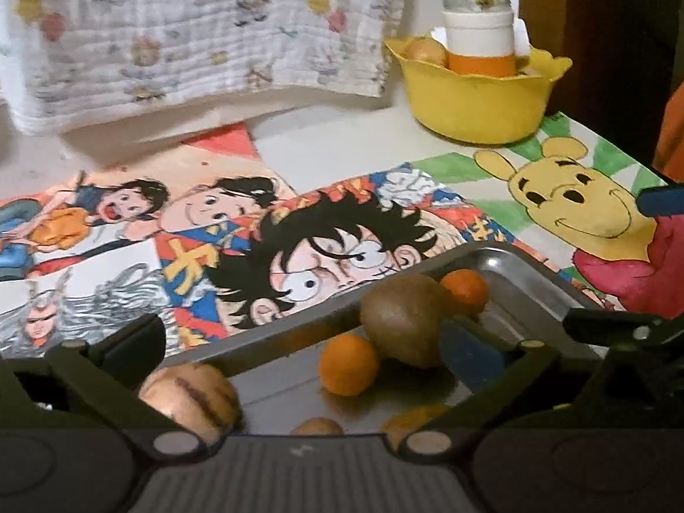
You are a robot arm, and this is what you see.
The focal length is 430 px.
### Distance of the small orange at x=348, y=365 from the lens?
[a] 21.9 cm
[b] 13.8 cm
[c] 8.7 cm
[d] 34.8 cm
a

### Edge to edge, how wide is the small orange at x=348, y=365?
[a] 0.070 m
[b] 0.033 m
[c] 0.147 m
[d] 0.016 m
b

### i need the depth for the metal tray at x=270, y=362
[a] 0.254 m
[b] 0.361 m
a

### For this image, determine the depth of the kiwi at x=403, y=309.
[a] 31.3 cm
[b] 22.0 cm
b

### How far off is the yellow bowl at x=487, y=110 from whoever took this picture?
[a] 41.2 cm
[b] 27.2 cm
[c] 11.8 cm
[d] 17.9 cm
a

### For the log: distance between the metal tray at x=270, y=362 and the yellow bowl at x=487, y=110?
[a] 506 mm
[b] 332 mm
b

